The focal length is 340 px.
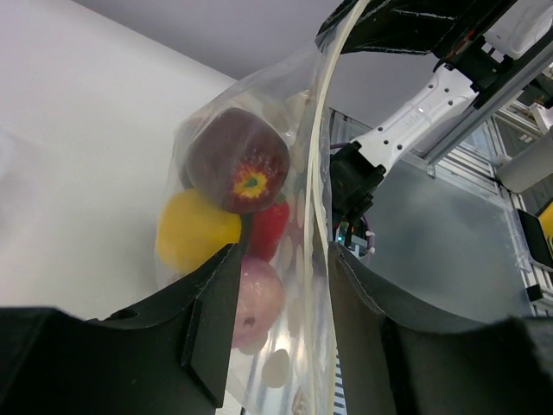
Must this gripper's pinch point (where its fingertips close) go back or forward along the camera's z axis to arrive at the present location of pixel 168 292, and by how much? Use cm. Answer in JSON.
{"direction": "back", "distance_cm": 5.8}

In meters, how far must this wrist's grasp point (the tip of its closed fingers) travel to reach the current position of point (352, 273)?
0.050

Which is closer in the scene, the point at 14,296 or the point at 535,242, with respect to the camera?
the point at 14,296

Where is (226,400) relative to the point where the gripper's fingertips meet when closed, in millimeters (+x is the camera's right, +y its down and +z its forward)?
(-60, 191, 216)

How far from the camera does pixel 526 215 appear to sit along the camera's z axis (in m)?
0.811

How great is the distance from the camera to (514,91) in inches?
23.92

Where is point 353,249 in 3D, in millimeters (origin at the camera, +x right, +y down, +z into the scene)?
(119, 67, 550)

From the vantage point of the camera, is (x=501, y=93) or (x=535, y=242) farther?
(x=535, y=242)

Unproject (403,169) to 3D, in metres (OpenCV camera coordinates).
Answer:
(0.265, -0.085, 0.731)

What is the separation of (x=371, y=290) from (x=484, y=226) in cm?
76.8

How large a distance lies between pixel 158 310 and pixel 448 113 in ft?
1.564

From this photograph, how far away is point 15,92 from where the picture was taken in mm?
470

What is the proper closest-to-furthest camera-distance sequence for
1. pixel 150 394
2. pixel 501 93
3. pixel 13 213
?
pixel 150 394 < pixel 13 213 < pixel 501 93

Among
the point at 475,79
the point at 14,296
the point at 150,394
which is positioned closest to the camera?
the point at 150,394

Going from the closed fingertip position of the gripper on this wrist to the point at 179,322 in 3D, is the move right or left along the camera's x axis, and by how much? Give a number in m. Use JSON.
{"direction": "left", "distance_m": 0.022}

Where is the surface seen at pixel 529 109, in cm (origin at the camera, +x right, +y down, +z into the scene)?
(88.9, -35.3, 119.5)

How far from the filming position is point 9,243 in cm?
36.6

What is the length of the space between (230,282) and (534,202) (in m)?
1.020

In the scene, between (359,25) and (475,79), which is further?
(475,79)

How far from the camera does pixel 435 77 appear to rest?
1.515 feet

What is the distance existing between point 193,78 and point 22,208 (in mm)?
368

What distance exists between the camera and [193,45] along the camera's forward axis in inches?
26.45

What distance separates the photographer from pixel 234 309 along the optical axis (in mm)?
132

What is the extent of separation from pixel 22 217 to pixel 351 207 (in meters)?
0.394

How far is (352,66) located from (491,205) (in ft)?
1.533

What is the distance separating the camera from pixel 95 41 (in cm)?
58.3

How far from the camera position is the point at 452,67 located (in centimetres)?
46.5
